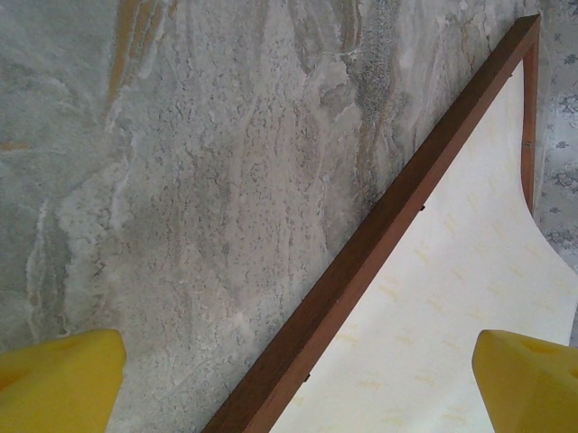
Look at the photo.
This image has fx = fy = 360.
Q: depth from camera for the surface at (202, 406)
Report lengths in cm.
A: 13.3 centimetres
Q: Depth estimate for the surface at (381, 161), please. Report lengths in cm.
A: 18.8 centimetres
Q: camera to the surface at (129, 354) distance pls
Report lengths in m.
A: 0.108 metres
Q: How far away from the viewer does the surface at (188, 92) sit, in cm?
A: 10.5 centimetres
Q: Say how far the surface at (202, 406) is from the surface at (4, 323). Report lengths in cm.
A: 7.6 centimetres
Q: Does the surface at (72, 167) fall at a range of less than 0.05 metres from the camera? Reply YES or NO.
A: NO
